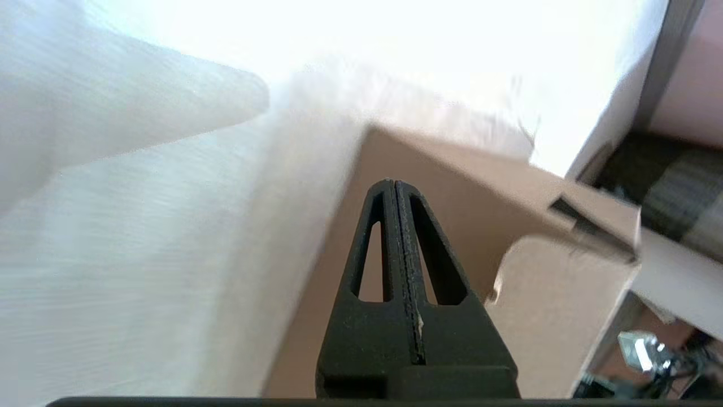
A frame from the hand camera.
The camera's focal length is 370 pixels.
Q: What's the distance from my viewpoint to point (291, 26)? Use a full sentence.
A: Point (291, 26) appears at a camera distance of 13.8 centimeters.
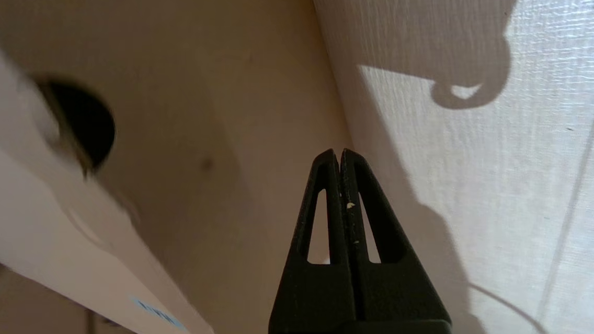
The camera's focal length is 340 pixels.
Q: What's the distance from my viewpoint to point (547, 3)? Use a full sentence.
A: Point (547, 3) appears at a camera distance of 13.2 centimeters.
